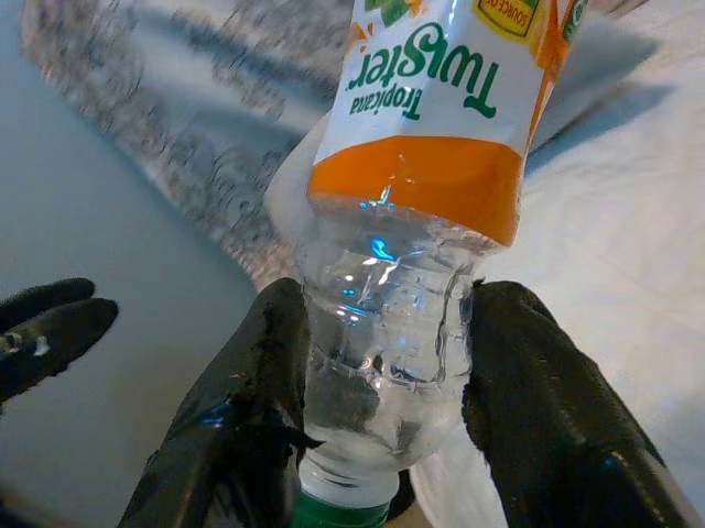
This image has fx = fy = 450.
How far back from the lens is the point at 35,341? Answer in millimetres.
212 millimetres
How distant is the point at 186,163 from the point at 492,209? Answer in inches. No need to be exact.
23 inches
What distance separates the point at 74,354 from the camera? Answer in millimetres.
227 millimetres
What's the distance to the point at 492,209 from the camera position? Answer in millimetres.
86 millimetres
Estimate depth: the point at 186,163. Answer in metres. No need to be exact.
0.60 metres
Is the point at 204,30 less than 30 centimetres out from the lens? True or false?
false
